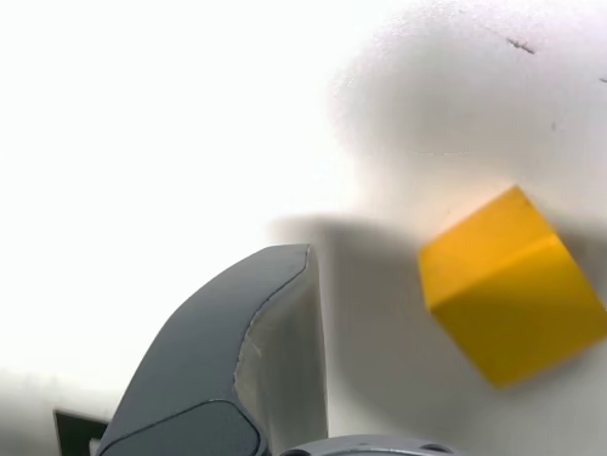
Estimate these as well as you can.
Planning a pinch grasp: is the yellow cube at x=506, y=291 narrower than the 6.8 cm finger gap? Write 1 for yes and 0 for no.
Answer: 1
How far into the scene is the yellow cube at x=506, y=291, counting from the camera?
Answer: About 5.4 in from the camera.
